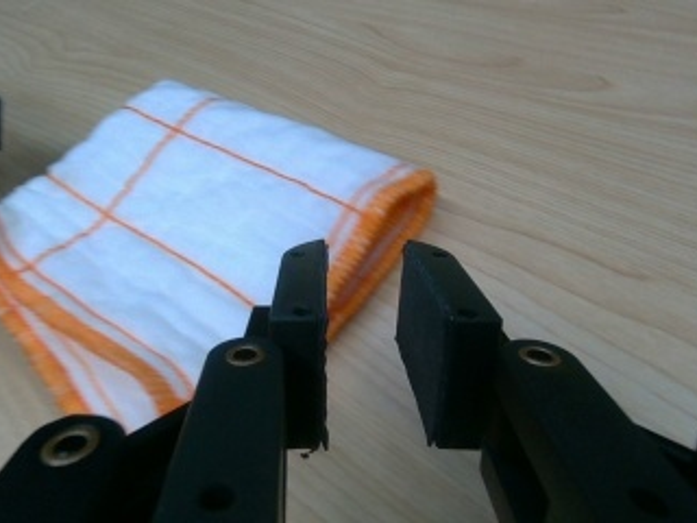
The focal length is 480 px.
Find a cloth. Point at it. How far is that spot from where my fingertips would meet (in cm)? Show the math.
Where the fingertips would meet: pixel (354, 288), depth ≈ 11.2 cm
Cloth: pixel (116, 260), depth ≈ 16.8 cm
Ahead = object depth - fingertip depth = 16.8 - 11.2 = 5.6 cm
Right of the fingertips ≈ -8.0 cm
Down from the fingertips ≈ -0.7 cm
Straight-line distance = sqrt(ahead^2 + right^2 + down^2) = sqrt(5.6^2 + (-8.0)^2 + (-0.7)^2) = 9.8 cm
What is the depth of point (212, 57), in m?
0.290
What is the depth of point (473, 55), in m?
0.241
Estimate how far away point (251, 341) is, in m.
0.075
